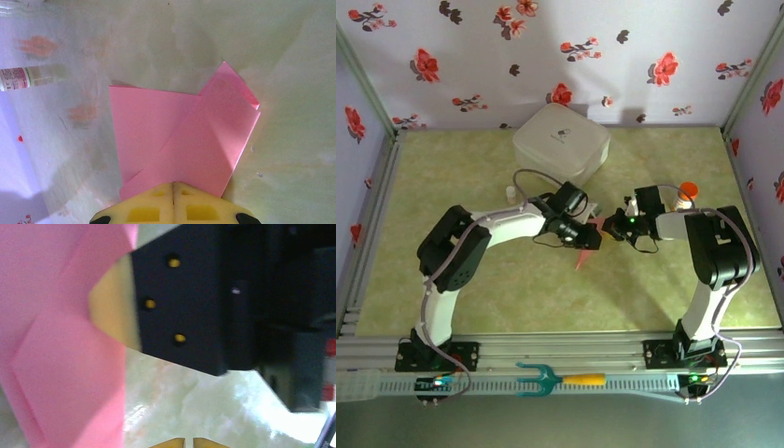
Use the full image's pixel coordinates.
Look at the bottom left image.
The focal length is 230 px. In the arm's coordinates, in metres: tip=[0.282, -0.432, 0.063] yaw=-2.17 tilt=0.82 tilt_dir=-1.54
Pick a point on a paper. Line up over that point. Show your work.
Paper: at (63, 369)
Going straight down, the gripper lands at: (133, 409)
Gap right in the image ≈ -0.036 m
Gap up in the image ≈ 0.025 m
Image right, in the arm's axes = (cos(yaw), sin(yaw)) = (cos(-2.17), sin(-2.17)) = (-0.564, -0.826)
Image up, in the arm's axes = (-sin(yaw), cos(yaw)) = (0.826, -0.564)
Move = gap right * image right + gap up * image up = -0.036 * (-0.564, -0.826) + 0.025 * (0.826, -0.564) = (0.041, 0.016) m
Target = tip + move = (0.282, -0.432) + (0.041, 0.016) = (0.323, -0.416) m
Distance to move = sqrt(0.041^2 + 0.016^2) = 0.044 m
Already lined up (within 0.02 m)? 0.044 >= 0.02, so no
